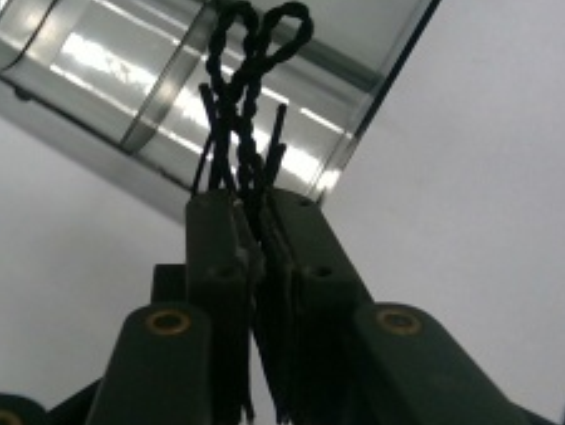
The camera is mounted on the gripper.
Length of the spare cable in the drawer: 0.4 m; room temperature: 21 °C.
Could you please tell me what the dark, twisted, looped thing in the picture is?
It looks like a black twisted cord or bundle of wires.
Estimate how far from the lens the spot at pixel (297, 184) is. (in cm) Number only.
19.4
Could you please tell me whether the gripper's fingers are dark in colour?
Yes, the gripper's fingers are dark.
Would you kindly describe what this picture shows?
A black two-fingered gripper holds a dark twisted cord in front of a clear, shiny container on a pale surface.
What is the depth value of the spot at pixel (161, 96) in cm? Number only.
18.4
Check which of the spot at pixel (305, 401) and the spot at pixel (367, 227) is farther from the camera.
spot at pixel (367, 227)
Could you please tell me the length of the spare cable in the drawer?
0.4 m
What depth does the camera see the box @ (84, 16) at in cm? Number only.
19.3
